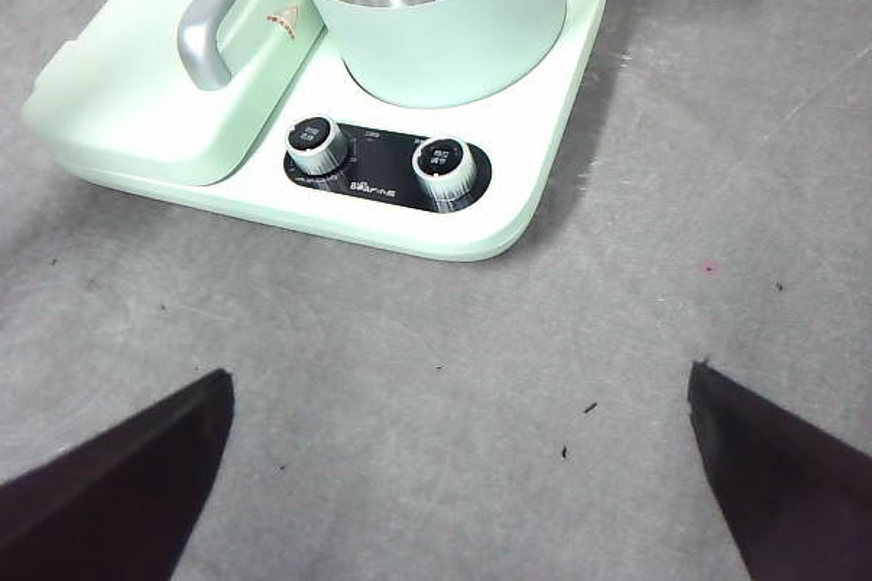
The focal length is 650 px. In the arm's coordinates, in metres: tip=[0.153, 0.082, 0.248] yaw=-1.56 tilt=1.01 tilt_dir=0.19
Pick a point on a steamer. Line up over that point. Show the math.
Steamer: pixel (449, 25)
Going straight down, the gripper lands at: (589, 573)
Offset right in the picture ≈ -0.035 m
Offset up in the picture ≈ 0.245 m
Picture right, in the arm's axes = (cos(yaw), sin(yaw)) = (cos(-1.56), sin(-1.56)) = (0.011, -1.000)
Picture up, in the arm's axes = (-sin(yaw), cos(yaw)) = (1.000, 0.011)
Move = offset right * picture right + offset up * picture up = -0.035 * (0.011, -1.000) + 0.245 * (1.000, 0.011) = (0.245, 0.038) m
New position = tip + move = (0.153, 0.082) + (0.245, 0.038) = (0.398, 0.120) m
Distance to move = sqrt(0.245^2 + 0.038^2) = 0.248 m
Lined up to begin with (within 0.02 m)? 0.248 >= 0.02, so no
